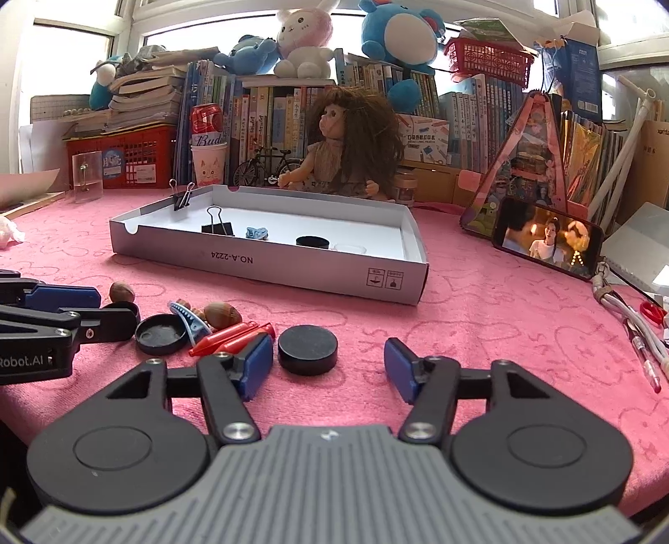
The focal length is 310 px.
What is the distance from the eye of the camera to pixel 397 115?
0.572 m

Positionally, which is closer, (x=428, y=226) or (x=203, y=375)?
(x=203, y=375)

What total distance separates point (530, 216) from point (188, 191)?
0.477 meters

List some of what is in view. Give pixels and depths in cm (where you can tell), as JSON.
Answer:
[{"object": "grey cardboard tray", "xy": [293, 272], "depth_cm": 23.8}, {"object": "pen", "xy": [643, 355]}, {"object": "black puck", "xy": [307, 350], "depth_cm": 16.0}, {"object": "phone", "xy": [547, 237], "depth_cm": 35.5}]

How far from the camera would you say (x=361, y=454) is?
0.050m

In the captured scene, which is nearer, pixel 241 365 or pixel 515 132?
pixel 241 365

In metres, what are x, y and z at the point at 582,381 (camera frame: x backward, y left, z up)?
(-0.148, -0.170, -0.077)

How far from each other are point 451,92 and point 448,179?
0.193 meters

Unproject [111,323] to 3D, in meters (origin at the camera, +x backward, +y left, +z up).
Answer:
(-0.140, 0.122, -0.032)

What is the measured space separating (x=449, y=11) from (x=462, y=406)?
35.87 inches

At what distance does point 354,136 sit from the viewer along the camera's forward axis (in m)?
0.490

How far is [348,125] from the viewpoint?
0.492 metres

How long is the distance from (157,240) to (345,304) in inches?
6.84

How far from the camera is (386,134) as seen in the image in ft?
1.598

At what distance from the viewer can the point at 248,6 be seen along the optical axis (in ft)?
2.106

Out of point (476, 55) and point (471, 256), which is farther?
point (476, 55)

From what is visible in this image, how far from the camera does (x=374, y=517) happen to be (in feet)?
0.115

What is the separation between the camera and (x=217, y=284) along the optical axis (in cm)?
23.5
